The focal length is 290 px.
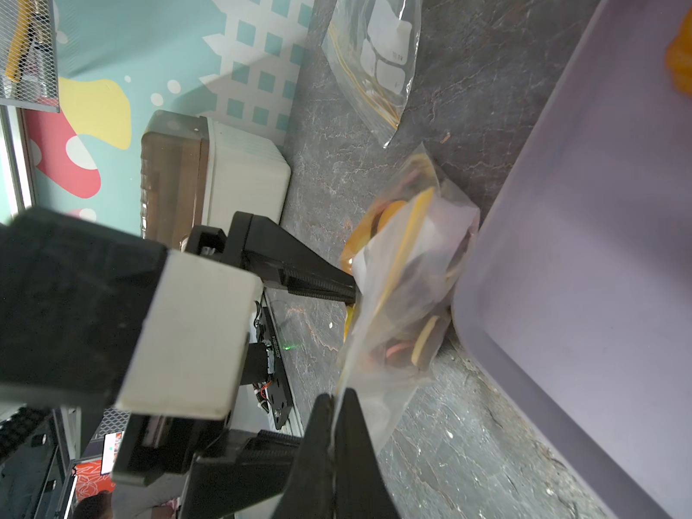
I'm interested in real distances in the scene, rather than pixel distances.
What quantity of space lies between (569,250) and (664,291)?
0.113 feet

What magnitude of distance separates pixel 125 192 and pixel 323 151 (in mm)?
434

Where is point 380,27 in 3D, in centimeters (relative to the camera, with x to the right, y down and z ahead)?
(2.6, -16.9, 22.3)

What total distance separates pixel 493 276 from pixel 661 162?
8.0 centimetres

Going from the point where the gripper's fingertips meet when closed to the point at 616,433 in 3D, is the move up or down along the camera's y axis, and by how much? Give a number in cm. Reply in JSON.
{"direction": "down", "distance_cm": 1.8}

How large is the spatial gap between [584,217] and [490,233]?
0.042 meters

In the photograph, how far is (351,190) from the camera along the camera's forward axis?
0.322 meters

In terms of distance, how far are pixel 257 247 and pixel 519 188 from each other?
0.143 metres

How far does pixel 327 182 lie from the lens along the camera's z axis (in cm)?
37.7

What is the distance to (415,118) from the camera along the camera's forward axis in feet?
0.790

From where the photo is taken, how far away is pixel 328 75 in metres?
0.391

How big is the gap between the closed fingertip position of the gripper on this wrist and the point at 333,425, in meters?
0.017

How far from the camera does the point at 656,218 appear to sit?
11.9 cm

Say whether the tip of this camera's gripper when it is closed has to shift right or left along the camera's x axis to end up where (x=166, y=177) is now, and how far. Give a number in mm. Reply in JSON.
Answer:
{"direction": "left", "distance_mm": 258}

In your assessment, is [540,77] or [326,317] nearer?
[540,77]

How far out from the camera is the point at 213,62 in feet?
1.647

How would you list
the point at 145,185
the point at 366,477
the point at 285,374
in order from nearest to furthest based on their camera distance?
the point at 366,477 → the point at 145,185 → the point at 285,374

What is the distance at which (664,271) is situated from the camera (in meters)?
0.117

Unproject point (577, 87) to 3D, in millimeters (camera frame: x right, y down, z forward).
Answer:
(109, -76, 141)

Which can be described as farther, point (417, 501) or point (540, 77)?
point (417, 501)

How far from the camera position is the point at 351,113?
1.086 ft

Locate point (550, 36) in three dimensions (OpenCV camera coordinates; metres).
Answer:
(0.107, -0.109, 0.155)

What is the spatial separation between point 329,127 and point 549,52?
266mm

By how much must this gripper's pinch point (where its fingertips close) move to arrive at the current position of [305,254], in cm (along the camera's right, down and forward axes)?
(-1.9, -5.1, 6.5)

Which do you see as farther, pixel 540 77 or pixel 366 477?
pixel 540 77

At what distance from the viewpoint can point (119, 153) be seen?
1.676 feet

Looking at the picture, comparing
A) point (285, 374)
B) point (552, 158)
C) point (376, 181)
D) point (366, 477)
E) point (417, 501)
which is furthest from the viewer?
point (285, 374)
